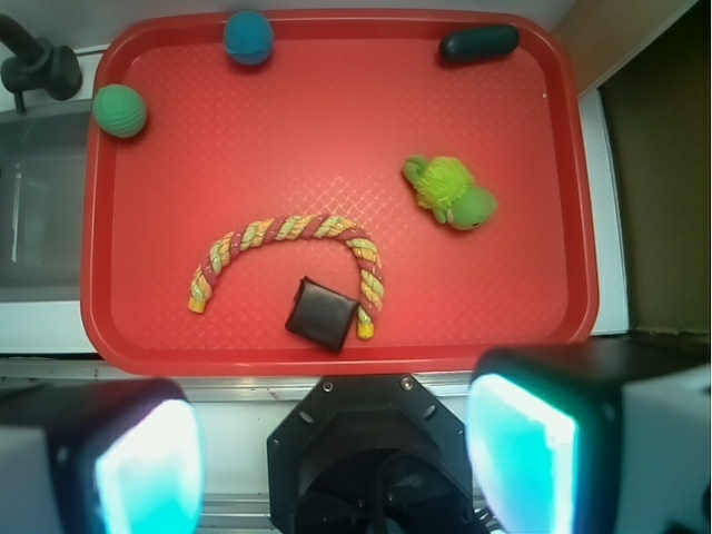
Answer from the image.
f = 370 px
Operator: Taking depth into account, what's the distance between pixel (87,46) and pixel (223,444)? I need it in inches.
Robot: 14.4 inches
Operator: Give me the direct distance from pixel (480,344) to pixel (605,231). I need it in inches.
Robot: 6.0 inches
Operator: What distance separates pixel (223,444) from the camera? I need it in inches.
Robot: 11.2 inches
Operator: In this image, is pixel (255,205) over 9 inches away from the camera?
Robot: yes
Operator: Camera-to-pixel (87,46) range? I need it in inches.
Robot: 12.0 inches
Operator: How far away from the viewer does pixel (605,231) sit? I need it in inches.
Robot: 12.1 inches
